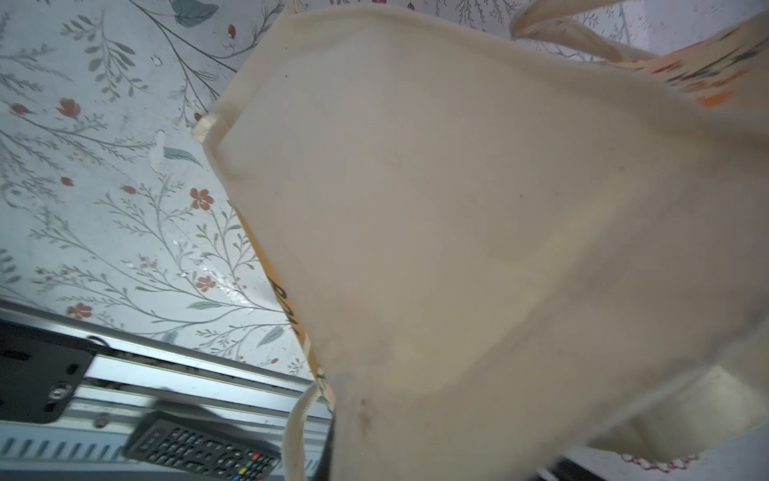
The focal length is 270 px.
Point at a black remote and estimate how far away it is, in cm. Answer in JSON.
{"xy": [172, 441], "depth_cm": 27.4}
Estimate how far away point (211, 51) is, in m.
0.222
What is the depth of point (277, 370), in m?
0.324
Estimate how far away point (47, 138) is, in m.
0.194
